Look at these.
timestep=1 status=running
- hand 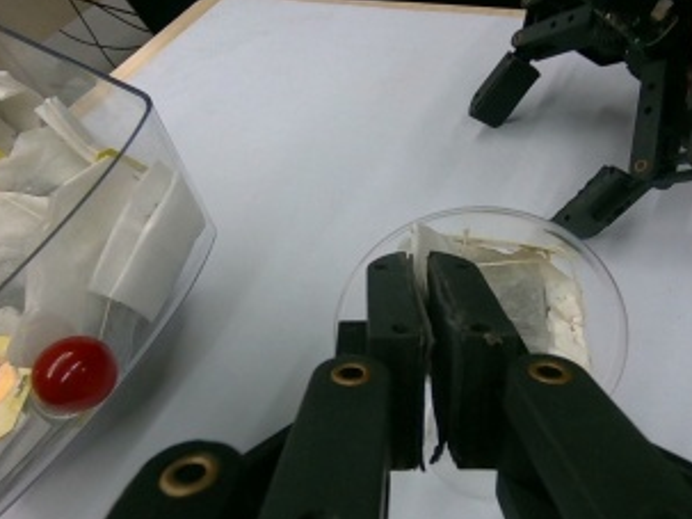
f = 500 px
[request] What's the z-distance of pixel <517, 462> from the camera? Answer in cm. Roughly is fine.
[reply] 7 centimetres
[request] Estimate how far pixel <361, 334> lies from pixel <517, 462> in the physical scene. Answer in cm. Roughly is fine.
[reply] 3 centimetres
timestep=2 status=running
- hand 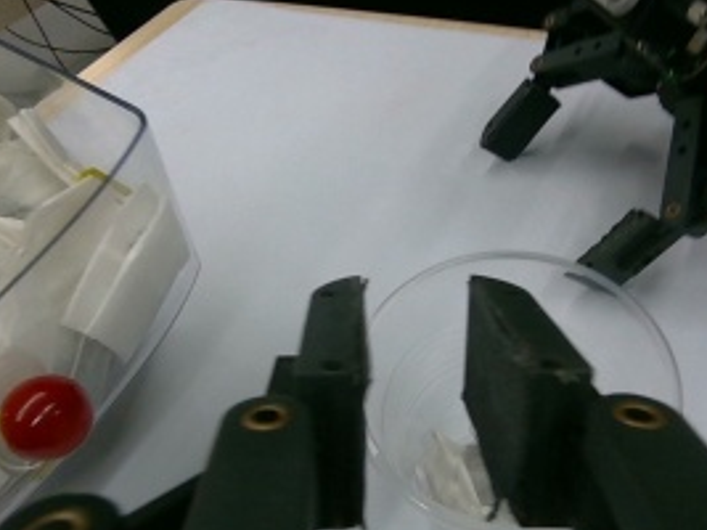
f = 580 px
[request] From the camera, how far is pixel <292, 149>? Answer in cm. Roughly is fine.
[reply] 36 centimetres
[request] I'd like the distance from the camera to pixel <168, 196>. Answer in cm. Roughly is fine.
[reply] 15 centimetres
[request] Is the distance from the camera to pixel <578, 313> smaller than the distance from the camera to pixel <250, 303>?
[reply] Yes
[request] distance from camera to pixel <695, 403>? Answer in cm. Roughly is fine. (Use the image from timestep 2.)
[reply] 21 centimetres
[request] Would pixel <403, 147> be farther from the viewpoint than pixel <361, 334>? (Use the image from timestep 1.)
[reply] Yes
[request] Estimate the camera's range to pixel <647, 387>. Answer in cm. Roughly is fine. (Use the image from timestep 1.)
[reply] 19 centimetres
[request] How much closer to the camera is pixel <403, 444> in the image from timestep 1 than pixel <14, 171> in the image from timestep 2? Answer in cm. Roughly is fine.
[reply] 8 centimetres
